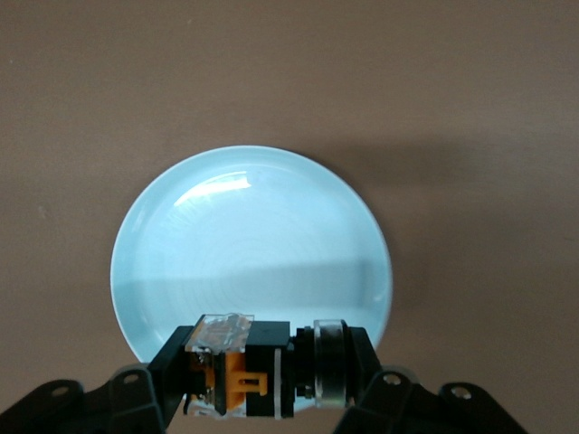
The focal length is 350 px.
Seen from the camera, of the orange switch at (236, 384) and the light blue plate at (245, 245) the further one is the light blue plate.
The range from the camera to the surface at (102, 305) is 252 mm.
The surface at (3, 259) is at a depth of 249 mm.
The surface at (527, 327) is at a depth of 250 mm.
The depth of the surface at (294, 62) is 228 mm.
The distance from the camera to the surface at (488, 191) exceeds that to the surface at (373, 383) by 127 mm.
Straight-line distance, the light blue plate at (245, 245) to the orange switch at (236, 384): 118 mm.
The distance from the surface at (488, 191) to the surface at (294, 62) is 156 mm.
